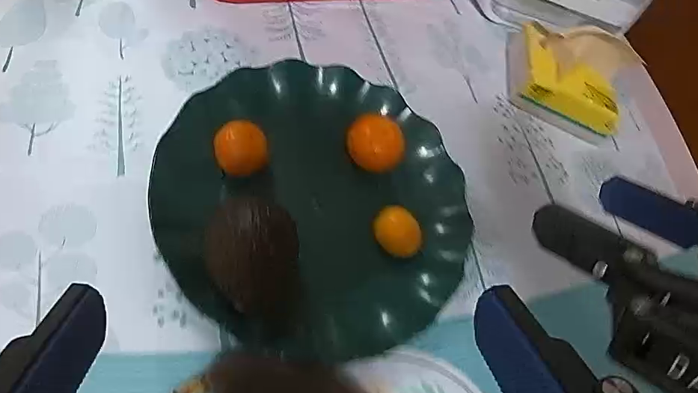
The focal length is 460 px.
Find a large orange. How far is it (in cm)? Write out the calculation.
Pixel: (372, 138)
Endpoints: (346, 143), (404, 143)
Apparent span = 404 - 346 = 58 px
Actual span ≈ 4.5 cm
Distance = focal length * actual span / apparent span = 460 * 4.5 / 58 = 35.7 cm
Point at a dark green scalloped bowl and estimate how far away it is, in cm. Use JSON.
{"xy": [363, 301], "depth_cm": 31.1}
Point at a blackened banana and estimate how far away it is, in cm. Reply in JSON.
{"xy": [310, 392], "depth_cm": 25.0}
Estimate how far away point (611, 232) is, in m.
0.128
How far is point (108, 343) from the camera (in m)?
0.270
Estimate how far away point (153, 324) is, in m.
0.283
